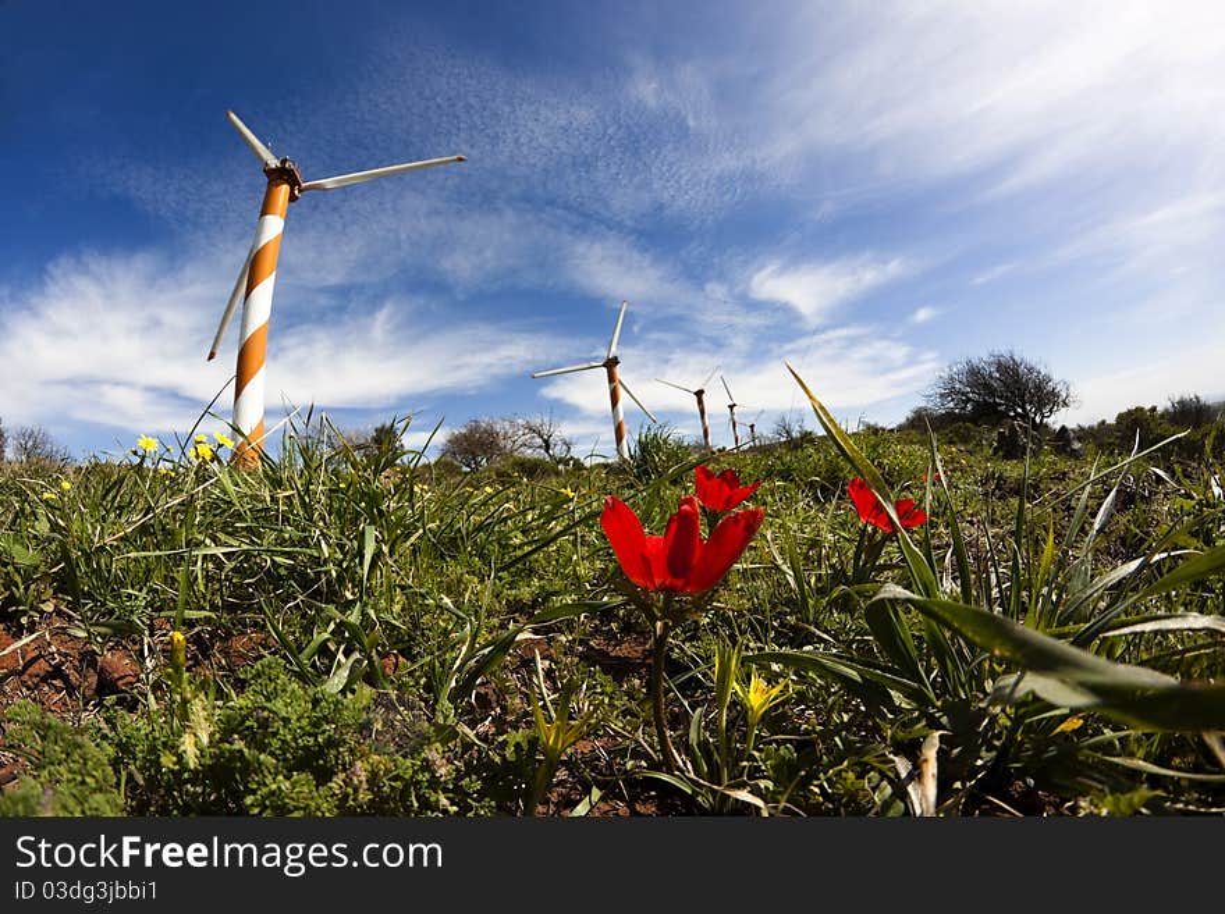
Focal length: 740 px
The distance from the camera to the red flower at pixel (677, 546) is 30.3 centimeters.
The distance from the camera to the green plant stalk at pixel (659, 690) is 33.3 centimeters.
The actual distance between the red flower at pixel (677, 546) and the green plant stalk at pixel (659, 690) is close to 7.5 centimeters.
